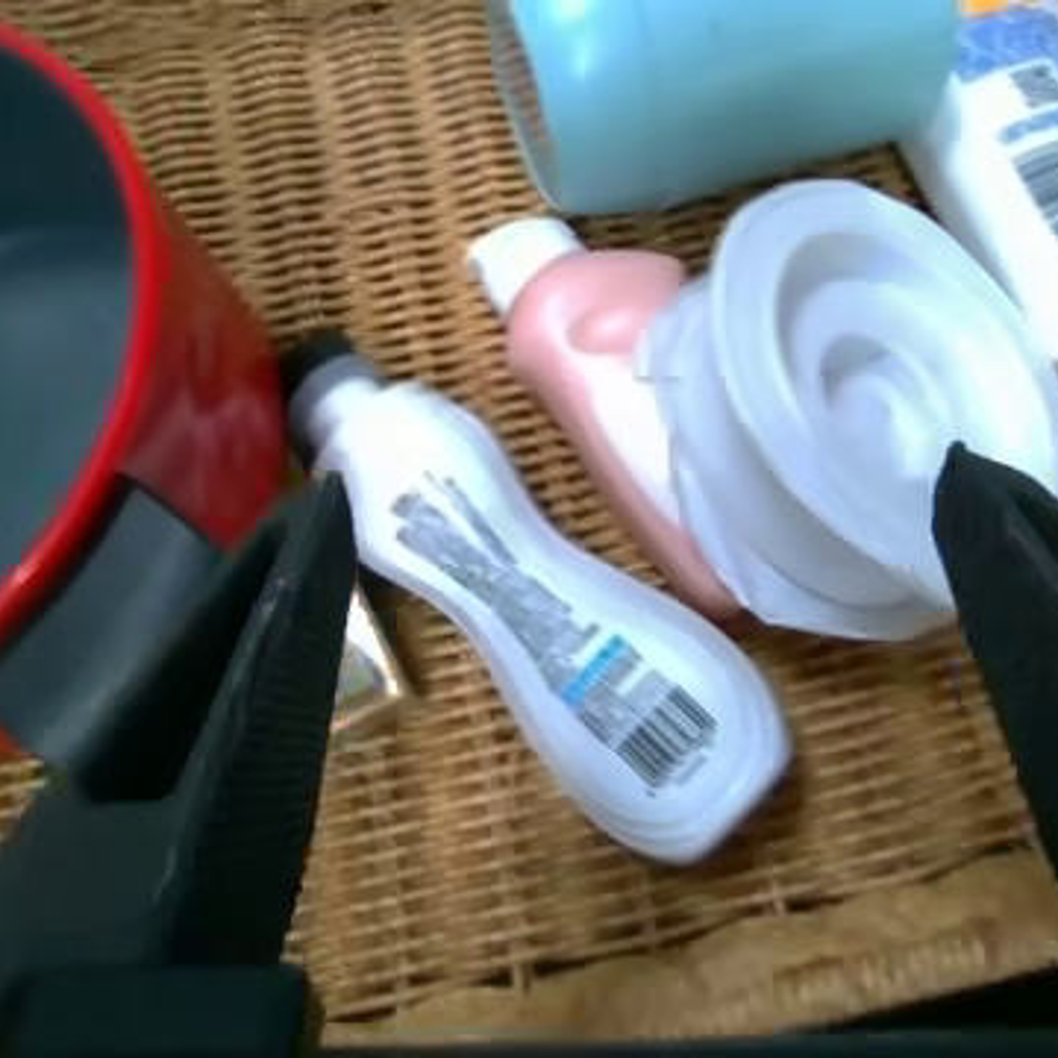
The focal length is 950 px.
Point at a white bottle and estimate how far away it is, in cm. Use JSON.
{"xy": [639, 695], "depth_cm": 20.0}
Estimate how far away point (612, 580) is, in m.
0.212
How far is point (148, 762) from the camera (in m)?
0.081
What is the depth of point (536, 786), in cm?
22.9
